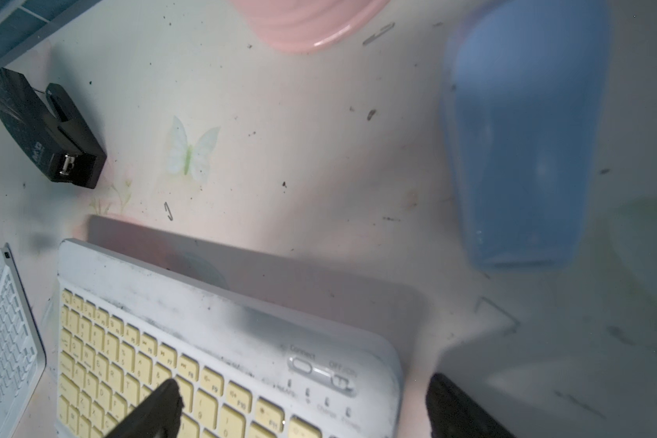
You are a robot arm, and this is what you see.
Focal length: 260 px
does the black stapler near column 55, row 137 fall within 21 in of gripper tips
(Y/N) Y
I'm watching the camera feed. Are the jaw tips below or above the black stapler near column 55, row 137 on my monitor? below
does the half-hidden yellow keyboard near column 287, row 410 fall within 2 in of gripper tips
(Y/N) Y
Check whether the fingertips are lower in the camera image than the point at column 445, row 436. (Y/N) N
